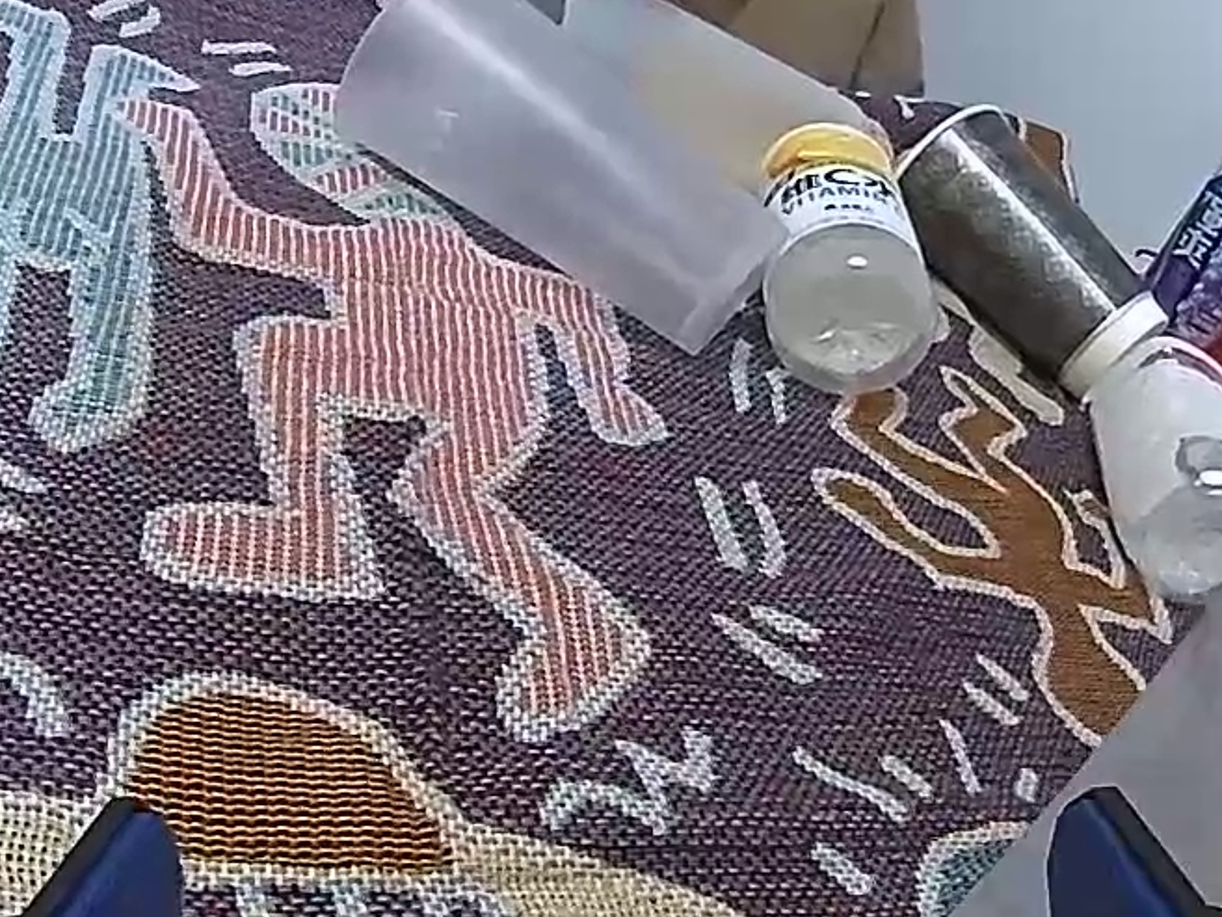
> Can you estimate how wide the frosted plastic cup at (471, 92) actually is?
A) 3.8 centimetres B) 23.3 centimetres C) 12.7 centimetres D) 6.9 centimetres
D
